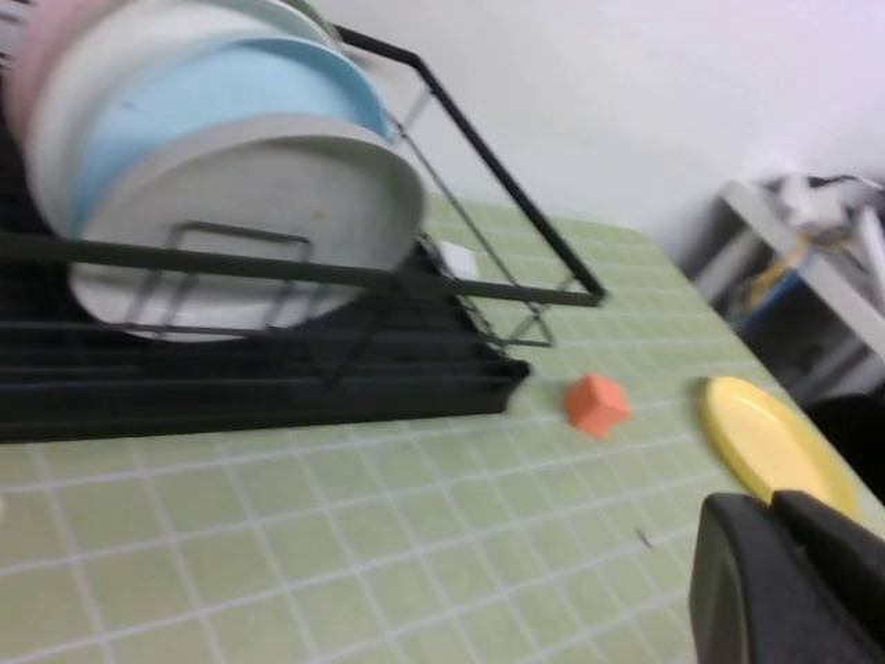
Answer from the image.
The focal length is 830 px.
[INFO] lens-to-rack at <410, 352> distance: 648 mm
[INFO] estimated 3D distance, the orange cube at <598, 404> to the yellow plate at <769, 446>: 310 mm
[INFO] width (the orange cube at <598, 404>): 56 mm
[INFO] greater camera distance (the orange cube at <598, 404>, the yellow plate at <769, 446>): the yellow plate
